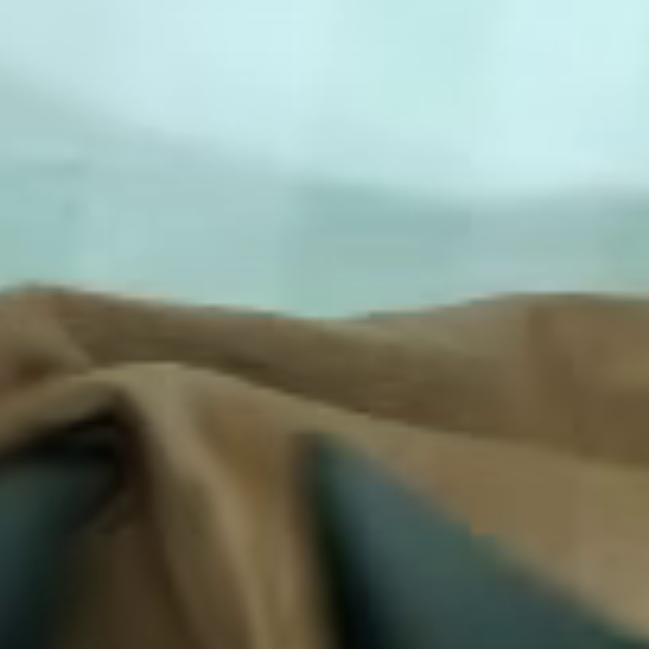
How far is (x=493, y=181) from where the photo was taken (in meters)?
0.267

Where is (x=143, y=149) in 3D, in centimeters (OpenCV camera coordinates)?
(-2.6, -2.5, 21.9)

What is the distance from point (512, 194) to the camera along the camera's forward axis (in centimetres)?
27.1

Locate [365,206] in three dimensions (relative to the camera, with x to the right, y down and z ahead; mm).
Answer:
(7, -19, 250)

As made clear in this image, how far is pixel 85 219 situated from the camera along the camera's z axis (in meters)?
0.215

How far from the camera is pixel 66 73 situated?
0.681ft

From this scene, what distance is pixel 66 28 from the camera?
0.675 feet

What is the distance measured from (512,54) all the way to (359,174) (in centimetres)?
3.8

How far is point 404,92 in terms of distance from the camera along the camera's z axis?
249 mm

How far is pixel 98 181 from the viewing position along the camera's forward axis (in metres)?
0.215

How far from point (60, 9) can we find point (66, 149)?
19mm

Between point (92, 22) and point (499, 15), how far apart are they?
80 mm

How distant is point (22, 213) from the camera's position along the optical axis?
0.208 metres

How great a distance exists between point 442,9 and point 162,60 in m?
0.055

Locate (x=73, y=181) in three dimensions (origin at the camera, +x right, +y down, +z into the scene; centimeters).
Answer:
(-3.5, -2.0, 21.2)

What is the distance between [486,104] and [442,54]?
1.5cm

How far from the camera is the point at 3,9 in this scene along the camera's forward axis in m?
0.199
